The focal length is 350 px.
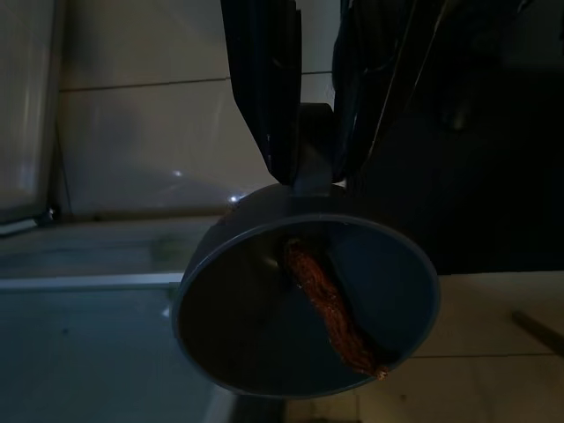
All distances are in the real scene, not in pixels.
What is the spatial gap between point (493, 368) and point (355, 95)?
3.113 ft

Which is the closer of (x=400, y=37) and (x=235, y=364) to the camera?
(x=400, y=37)

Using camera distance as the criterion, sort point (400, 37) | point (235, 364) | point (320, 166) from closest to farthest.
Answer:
1. point (400, 37)
2. point (320, 166)
3. point (235, 364)

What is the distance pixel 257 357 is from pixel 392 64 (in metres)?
0.14

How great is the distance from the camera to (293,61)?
0.07 m

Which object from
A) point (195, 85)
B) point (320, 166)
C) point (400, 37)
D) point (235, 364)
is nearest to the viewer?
point (400, 37)

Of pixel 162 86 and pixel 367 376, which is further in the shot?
pixel 162 86

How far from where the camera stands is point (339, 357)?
155 mm

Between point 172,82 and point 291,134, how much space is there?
646 mm

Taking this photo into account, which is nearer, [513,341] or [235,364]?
[235,364]

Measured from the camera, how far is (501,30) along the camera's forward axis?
57.1cm

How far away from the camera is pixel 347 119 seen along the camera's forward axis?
0.08 meters

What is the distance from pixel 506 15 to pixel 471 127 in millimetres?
179

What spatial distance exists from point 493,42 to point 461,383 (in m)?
0.72

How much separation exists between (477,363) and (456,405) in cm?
12.0

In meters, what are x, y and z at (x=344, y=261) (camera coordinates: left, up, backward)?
(-0.030, -0.021, -0.168)

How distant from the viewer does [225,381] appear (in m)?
0.14

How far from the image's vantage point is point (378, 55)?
6.5cm

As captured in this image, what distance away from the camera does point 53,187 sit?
70.0cm

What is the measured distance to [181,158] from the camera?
0.68 metres

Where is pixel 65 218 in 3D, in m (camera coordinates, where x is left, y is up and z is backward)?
(0.446, -0.002, -0.713)

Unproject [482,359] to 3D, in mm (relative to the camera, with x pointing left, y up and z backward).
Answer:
(-461, -328, -798)

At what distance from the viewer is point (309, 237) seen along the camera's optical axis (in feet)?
0.55
